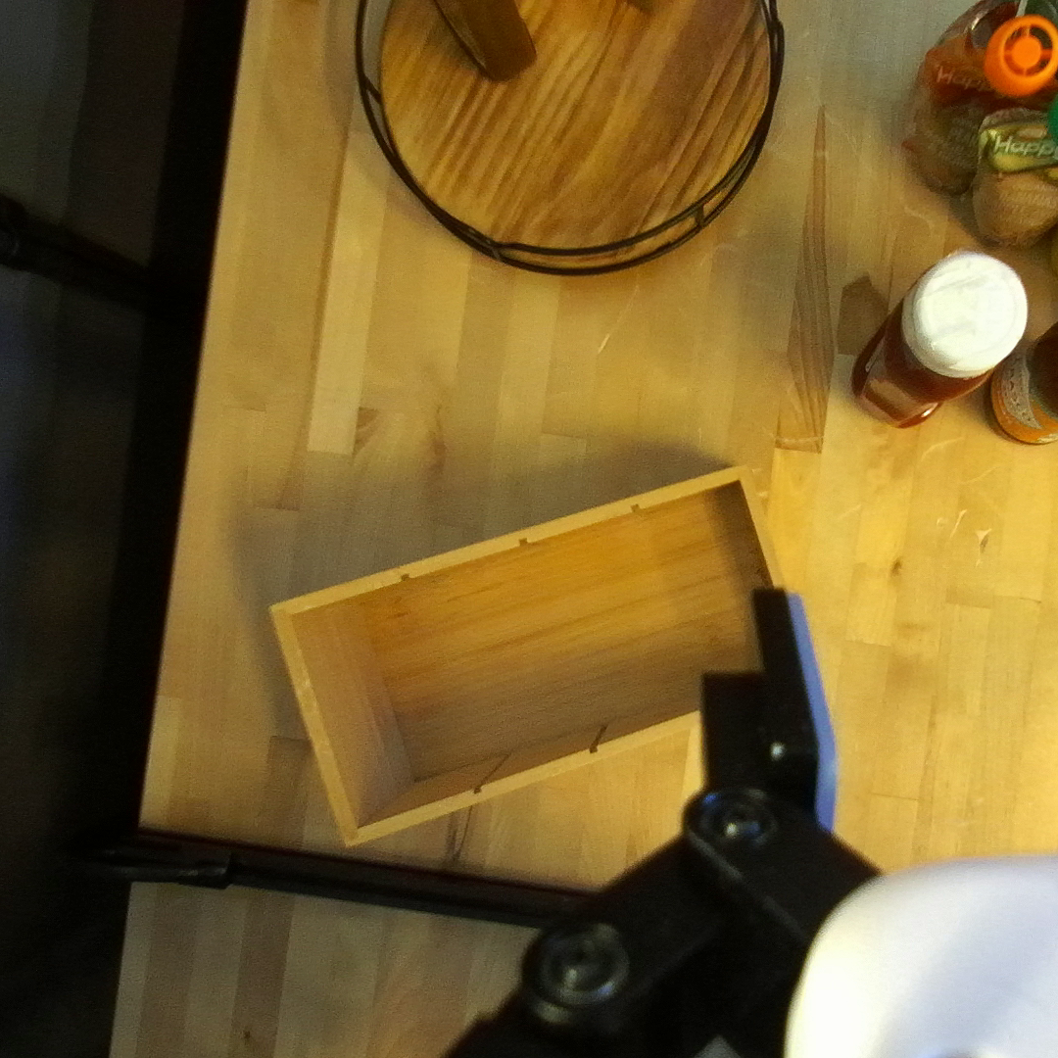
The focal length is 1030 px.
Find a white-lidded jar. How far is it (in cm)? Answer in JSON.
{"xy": [950, 332], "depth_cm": 46.5}
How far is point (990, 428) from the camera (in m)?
0.612
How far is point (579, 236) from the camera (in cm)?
59.7
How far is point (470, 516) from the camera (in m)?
0.623
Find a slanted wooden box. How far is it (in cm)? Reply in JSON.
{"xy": [493, 662], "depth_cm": 61.4}
